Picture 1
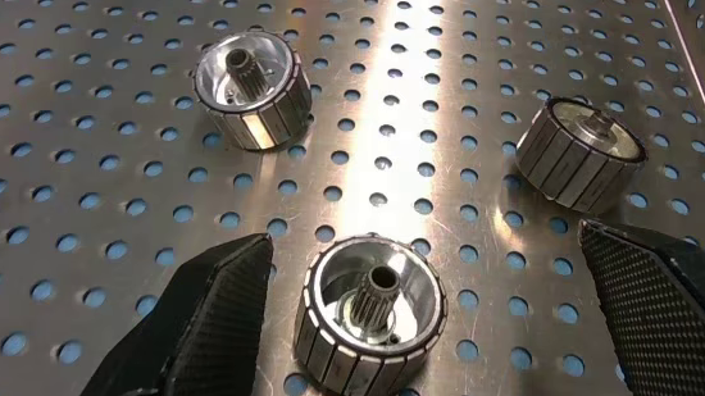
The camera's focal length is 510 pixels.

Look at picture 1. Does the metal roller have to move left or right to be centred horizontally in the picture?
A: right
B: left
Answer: B: left
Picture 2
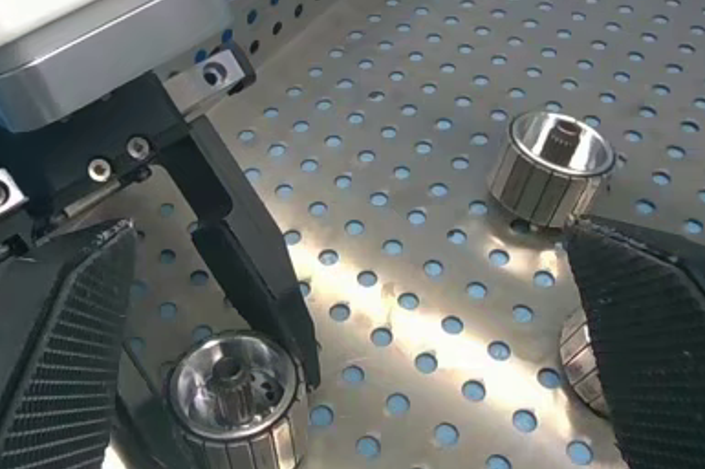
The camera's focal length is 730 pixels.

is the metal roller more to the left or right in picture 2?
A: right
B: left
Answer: A: right
